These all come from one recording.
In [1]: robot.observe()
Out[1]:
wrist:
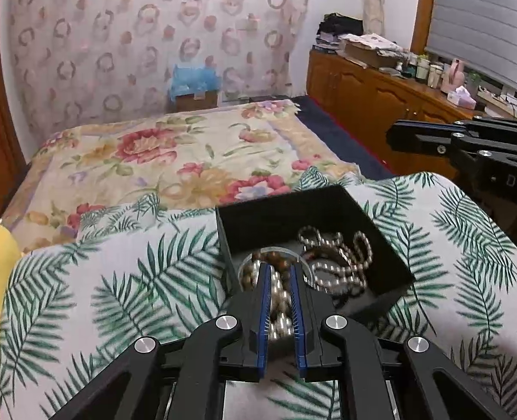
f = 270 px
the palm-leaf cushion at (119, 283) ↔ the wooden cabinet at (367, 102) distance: 1734 mm
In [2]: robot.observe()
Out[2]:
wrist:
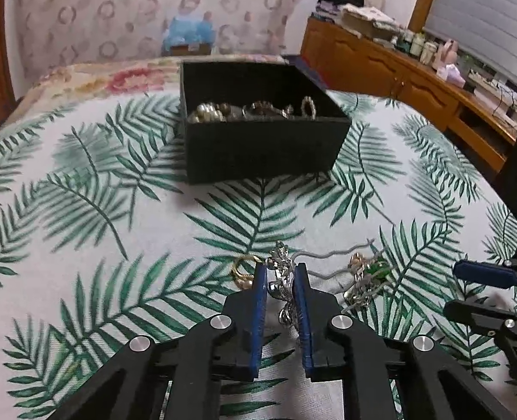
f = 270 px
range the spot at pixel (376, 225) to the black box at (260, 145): 112 mm
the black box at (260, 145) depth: 186 mm
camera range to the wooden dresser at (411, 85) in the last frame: 1159 mm
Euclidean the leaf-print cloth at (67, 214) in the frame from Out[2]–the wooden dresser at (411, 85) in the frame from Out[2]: 1555 mm
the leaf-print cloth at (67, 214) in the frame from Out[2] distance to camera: 162 mm
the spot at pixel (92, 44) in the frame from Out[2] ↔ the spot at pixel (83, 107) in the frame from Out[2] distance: 1860 mm
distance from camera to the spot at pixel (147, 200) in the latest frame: 183 mm
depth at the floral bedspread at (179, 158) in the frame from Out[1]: 929 mm
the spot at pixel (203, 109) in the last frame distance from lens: 206 mm
